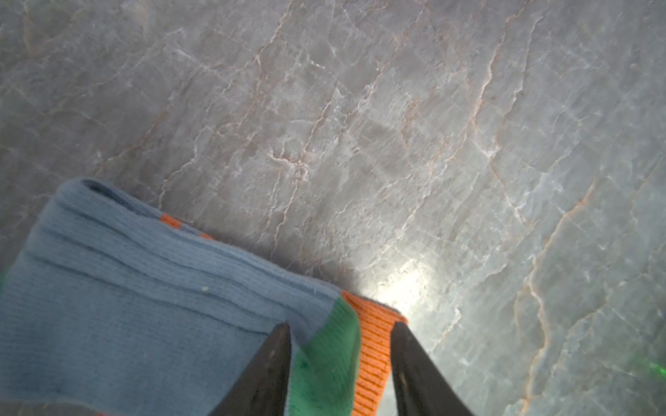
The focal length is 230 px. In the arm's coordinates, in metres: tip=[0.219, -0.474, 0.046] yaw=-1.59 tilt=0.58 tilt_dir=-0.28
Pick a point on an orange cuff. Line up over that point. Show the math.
Orange cuff: at (375, 346)
Spot straight below the gripper: (332, 328)
Gap right in the picture ≈ 0.020 m
Gap up in the picture ≈ -0.011 m
Picture right, in the arm's axes = (cos(yaw), sin(yaw)) = (cos(-1.59), sin(-1.59)) = (-0.019, -1.000)
Picture up, in the arm's axes = (-sin(yaw), cos(yaw)) = (1.000, -0.019)
Move = gap right * picture right + gap up * picture up = 0.020 * (-0.019, -1.000) + (-0.011) * (1.000, -0.019) = (-0.011, -0.020) m
Target = tip + move = (0.219, -0.474) + (-0.011, -0.020) = (0.208, -0.494) m
Length of the move = sqrt((-0.011)^2 + (-0.020)^2) = 0.023 m
Lined up before the move (within 0.02 m)? 0.023 >= 0.02, so no
